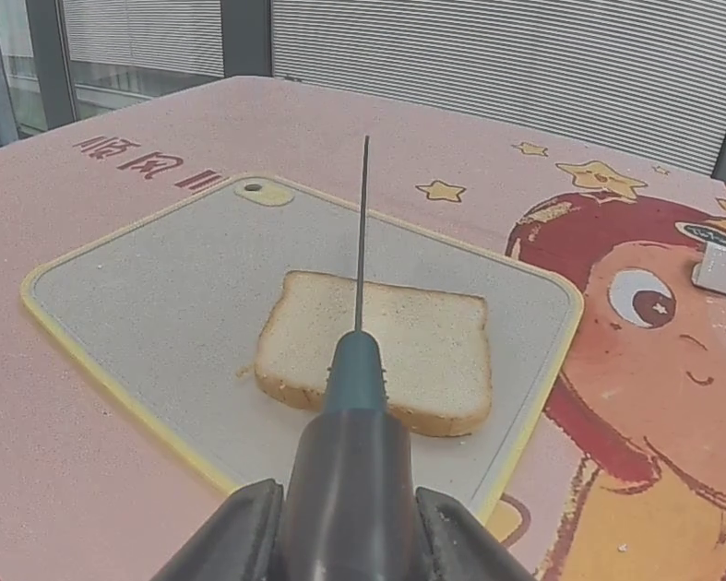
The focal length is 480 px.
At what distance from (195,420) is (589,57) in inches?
49.55

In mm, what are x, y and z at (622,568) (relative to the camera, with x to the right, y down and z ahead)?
(86, 93, 137)

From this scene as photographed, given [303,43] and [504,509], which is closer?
[504,509]

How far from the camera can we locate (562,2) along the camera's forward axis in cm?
102.3

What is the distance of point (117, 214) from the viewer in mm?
308

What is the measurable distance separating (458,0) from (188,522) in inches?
53.43

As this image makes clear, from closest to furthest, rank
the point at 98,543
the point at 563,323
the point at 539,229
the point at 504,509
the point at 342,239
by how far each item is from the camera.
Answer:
the point at 98,543 < the point at 504,509 < the point at 563,323 < the point at 342,239 < the point at 539,229

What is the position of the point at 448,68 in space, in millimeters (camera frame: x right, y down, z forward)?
(248, -626, 1264)

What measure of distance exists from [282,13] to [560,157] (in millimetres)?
1341

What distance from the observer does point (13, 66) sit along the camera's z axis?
2.33 m

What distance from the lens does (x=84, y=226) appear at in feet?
0.96

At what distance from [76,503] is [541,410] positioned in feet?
0.59

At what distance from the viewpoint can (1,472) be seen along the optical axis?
147 mm

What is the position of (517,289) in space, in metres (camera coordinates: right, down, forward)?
(0.085, 0.000, 0.259)

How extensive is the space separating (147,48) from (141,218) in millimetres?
1942

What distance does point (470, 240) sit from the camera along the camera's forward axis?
0.997 feet

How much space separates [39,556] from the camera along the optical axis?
126 mm

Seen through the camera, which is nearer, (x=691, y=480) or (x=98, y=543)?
(x=98, y=543)

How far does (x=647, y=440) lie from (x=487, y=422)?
0.07m

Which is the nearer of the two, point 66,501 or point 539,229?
point 66,501

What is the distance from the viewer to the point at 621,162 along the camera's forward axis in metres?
0.45

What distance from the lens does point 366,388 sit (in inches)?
3.54

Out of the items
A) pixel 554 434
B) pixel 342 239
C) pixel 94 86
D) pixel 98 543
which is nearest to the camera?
pixel 98 543
